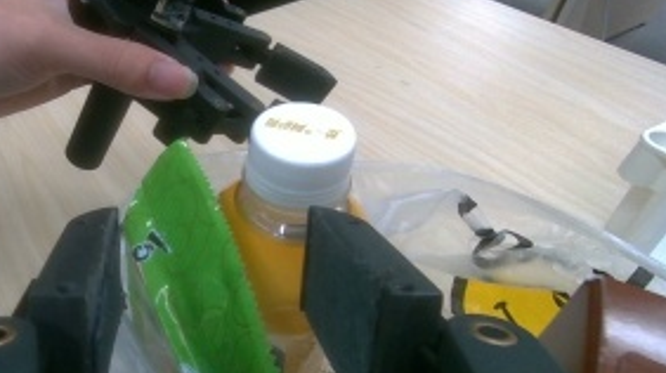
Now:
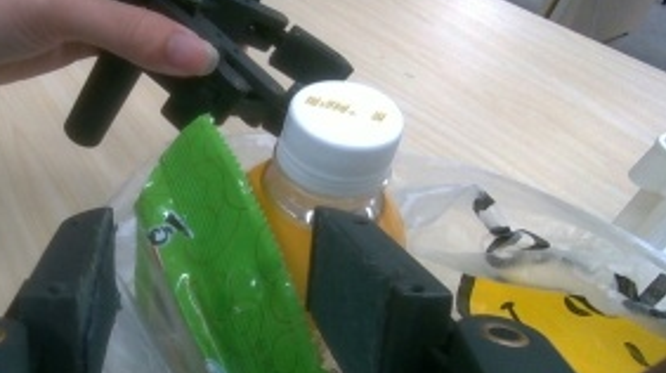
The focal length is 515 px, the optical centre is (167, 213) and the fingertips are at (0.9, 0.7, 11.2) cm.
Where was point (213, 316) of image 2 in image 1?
[187, 324]
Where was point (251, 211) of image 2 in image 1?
[218, 226]
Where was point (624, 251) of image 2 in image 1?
[606, 247]
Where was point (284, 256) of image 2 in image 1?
[246, 266]
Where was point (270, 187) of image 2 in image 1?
[242, 203]
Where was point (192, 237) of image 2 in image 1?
[170, 252]
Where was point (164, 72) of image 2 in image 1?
[148, 97]
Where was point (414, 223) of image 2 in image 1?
[399, 228]
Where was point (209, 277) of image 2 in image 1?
[183, 288]
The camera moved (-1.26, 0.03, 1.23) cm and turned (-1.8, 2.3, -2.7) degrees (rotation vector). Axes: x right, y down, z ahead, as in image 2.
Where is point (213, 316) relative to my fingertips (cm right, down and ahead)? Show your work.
Same point in image 1: (187, 324)
Lens distortion: small
With the camera's turn undone = (187, 324) rotated by (1.8, -2.3, 2.7) degrees = (161, 307)
Parallax in x = 161 − 213 = -52 px
Pixels from centre = 161 − 167 = -6 px
Depth = (focal length × move right − pixels from centre × move ahead) ÷ parallax = (515 × (-1.26) − (-6) × 1.23) ÷ (-52) = (-648.9 − (-7.38)) ÷ (-52) = -641.52 ÷ (-52) = 12.3 cm
Right of the camera = (x − centre x) × depth ÷ focal length = (213 − 167) × 12.3 ÷ 515 = 1.1 cm
Down from the camera = (y − centre y) × depth ÷ focal length = (316 − 213) × 12.3 ÷ 515 = 2.5 cm
Offset = (right, down, depth) − fingertips = (1.1, 2.5, 12.3) − (0.9, 0.7, 11.2) = (0.2, 1.8, 1.1) cm
Between the fingers? no
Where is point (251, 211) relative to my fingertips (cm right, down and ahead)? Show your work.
Same point in image 1: (218, 226)
Lens distortion: small
With the camera's turn undone = (218, 226) rotated by (1.8, -2.3, 2.7) degrees = (197, 212)
Parallax in x = 197 − 251 = -54 px
Pixels from centre = 197 − 167 = 30 px
Depth = (focal length × move right − pixels from centre × move ahead) ÷ parallax = (515 × (-1.26) − 30 × 1.23) ÷ (-54) = (-648.9 − 36.9) ÷ (-54) = -685.8 ÷ (-54) = 12.7 cm
Right of the camera = (x − centre x) × depth ÷ focal length = (251 − 167) × 12.7 ÷ 515 = 2.1 cm
Down from the camera = (y − centre y) × depth ÷ focal length = (211 − 213) × 12.7 ÷ 515 = 0.0 cm
Offset = (right, down, depth) − fingertips = (2.1, 0.0, 12.7) − (0.9, 0.7, 11.2) = (1.2, -0.7, 1.5) cm
Between the fingers? no
